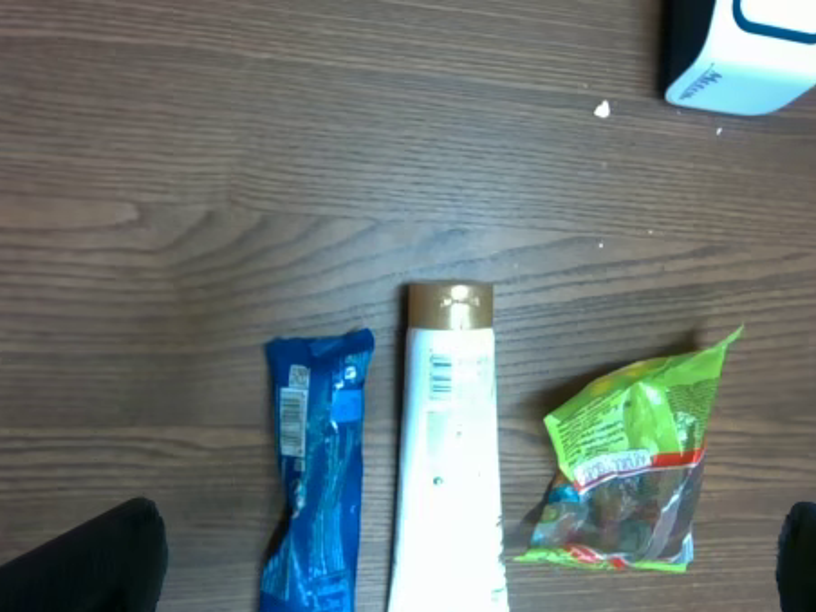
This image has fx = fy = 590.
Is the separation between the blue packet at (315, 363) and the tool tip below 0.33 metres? yes
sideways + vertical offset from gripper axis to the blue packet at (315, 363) left: 0.082 metres and down: 0.087 metres
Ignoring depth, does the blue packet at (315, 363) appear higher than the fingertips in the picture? yes
